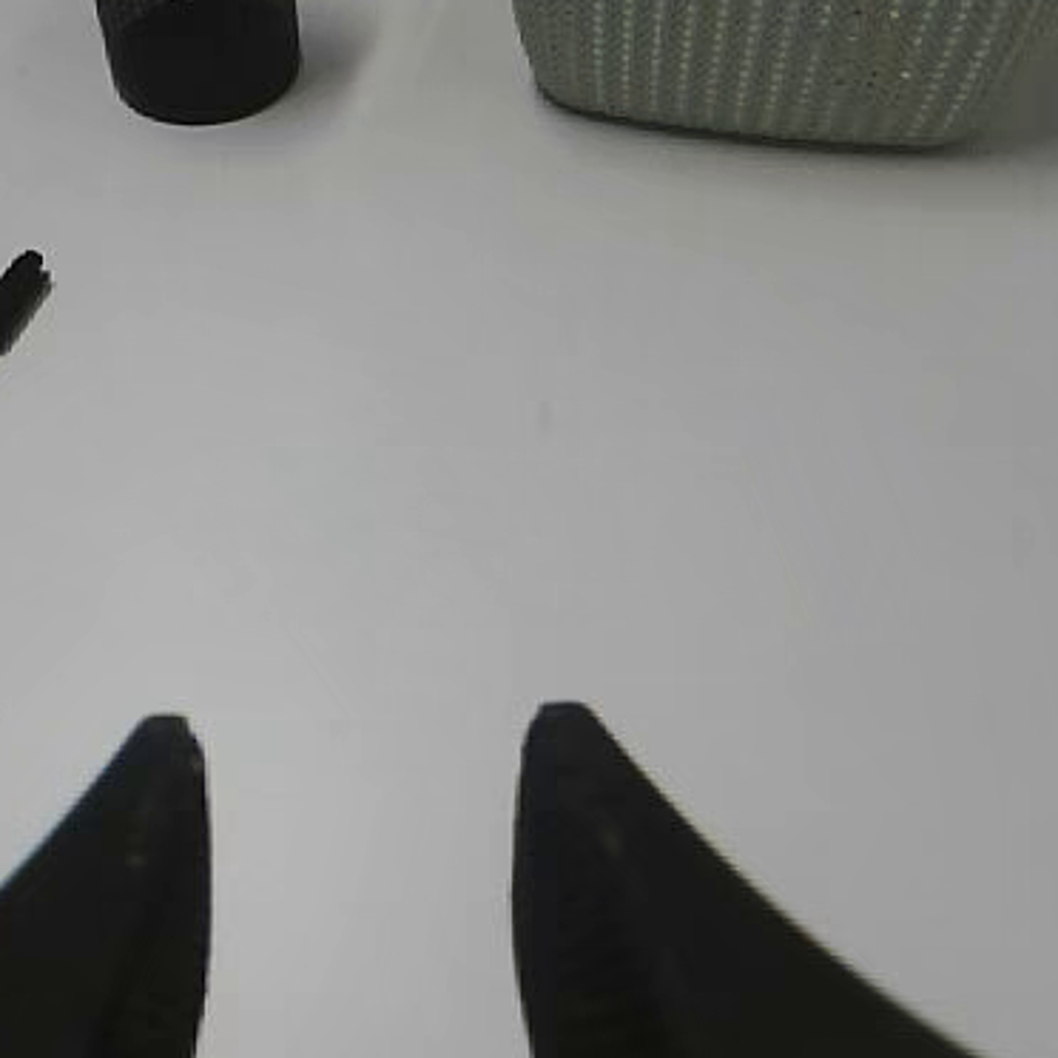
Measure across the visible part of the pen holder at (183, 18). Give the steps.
Real span ≈ 7.1 cm
Edge pixels: (97, 16), (293, 0)
Span in the image = √((293 − 97)² + (16 − 0)²) = 197 px
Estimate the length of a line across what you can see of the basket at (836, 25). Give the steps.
Real span ≈ 17.2 cm
Edge pixels: (519, 25), (1056, 25)
Span in the image = 1056 − 519 = 537 px
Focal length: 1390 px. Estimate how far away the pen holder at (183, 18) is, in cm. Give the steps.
Distance from the camera = focal length × real span / span in the image = 1390 × 7.1 / 197 = 50.1 cm
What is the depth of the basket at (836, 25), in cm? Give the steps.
Distance from the camera = focal length × real span / span in the image = 1390 × 17.2 / 537 = 44.5 cm
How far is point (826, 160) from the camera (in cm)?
49.1
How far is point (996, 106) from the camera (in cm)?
47.1
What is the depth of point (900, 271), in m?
0.457
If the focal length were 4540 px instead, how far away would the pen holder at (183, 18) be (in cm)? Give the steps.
Distance from the camera = focal length × real span / span in the image = 4540 × 7.1 / 197 = 163.6 cm
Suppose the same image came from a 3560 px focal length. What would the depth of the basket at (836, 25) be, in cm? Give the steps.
Distance from the camera = focal length × real span / span in the image = 3560 × 17.2 / 537 = 114.0 cm
